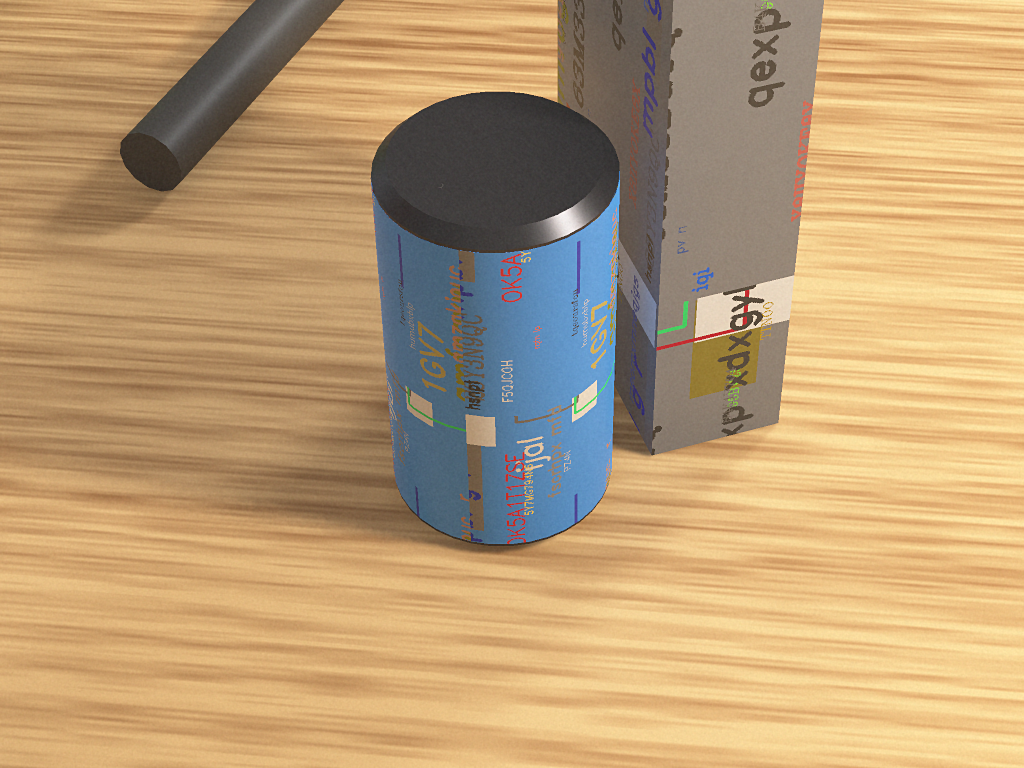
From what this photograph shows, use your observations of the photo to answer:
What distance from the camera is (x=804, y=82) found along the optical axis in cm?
55.0

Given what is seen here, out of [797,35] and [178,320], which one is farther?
[178,320]

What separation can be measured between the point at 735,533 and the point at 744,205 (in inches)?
3.98

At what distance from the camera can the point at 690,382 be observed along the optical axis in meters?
0.616

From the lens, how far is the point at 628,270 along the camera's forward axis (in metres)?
0.610

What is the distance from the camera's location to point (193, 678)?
0.575 metres

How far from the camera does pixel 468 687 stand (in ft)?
1.876

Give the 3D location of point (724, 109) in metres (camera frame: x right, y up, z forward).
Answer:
(0.056, 0.073, 0.547)

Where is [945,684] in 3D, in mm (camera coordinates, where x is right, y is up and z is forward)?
(120, -83, 570)

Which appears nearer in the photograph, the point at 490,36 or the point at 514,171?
the point at 514,171

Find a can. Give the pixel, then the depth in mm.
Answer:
[498, 313], 539 mm

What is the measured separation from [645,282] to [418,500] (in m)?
0.092

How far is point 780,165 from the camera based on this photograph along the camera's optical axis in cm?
56.8

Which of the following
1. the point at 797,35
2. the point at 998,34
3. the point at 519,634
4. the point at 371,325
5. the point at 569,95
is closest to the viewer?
the point at 797,35

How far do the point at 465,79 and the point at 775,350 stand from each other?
21.1 centimetres

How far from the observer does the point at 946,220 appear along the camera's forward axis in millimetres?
712

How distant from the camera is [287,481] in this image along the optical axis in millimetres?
628
